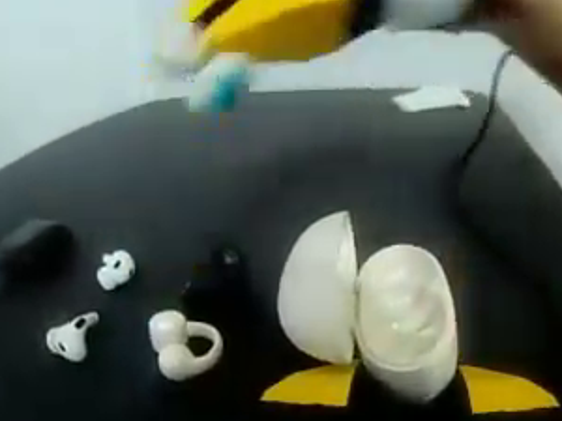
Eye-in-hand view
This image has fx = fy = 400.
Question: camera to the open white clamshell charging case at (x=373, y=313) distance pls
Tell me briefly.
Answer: From the lens, the open white clamshell charging case at (x=373, y=313) is about 10.0 cm away.

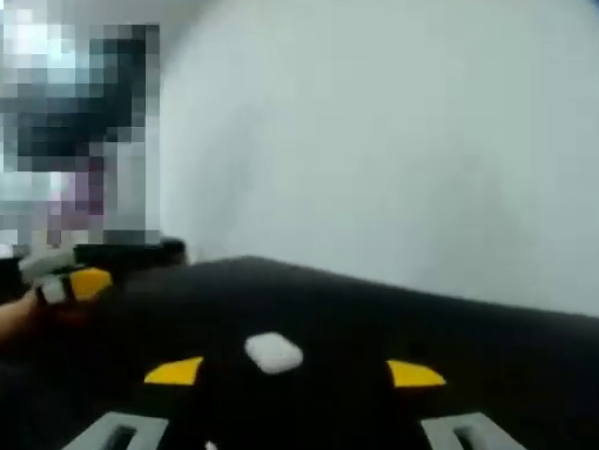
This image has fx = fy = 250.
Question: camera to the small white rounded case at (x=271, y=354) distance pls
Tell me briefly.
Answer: From the lens, the small white rounded case at (x=271, y=354) is about 21.0 cm away.

